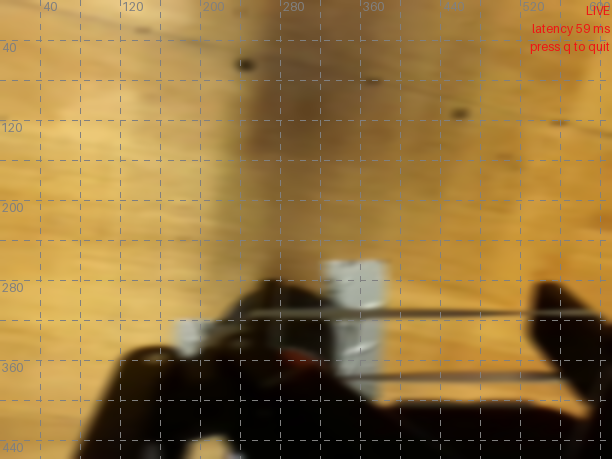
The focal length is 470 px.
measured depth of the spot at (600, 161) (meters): 0.355
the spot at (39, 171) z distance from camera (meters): 0.332
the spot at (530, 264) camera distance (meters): 0.375
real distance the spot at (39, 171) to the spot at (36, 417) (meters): 0.199
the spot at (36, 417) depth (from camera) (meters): 0.381
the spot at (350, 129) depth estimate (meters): 0.337
